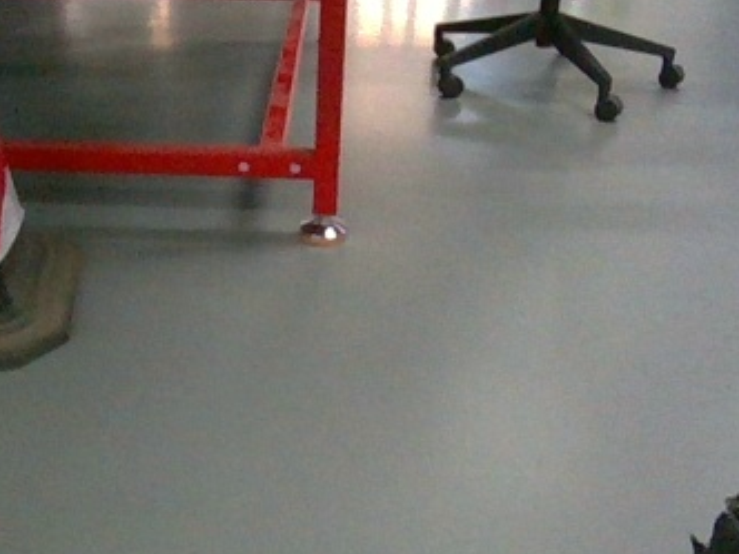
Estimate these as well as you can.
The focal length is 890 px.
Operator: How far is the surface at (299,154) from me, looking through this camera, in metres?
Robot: 1.43
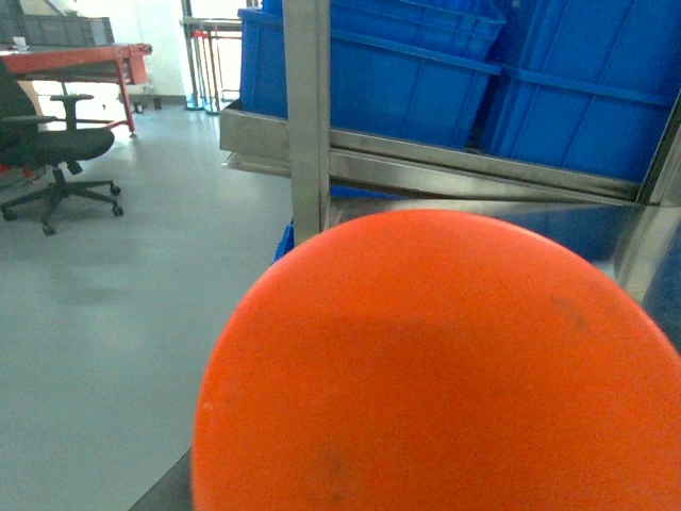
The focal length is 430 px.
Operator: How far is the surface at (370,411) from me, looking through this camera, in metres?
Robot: 0.06
